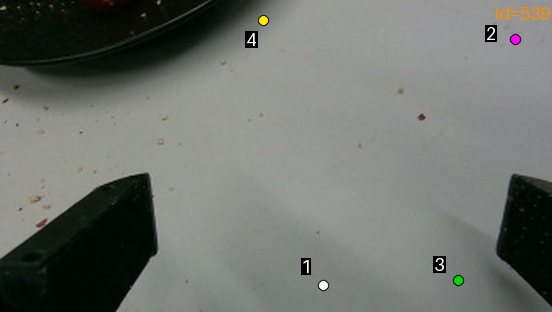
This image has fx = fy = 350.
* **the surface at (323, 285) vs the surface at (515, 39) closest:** The surface at (323, 285).
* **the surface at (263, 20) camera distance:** 185 millimeters.
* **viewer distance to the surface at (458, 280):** 97 millimeters.
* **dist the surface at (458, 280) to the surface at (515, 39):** 106 millimeters.
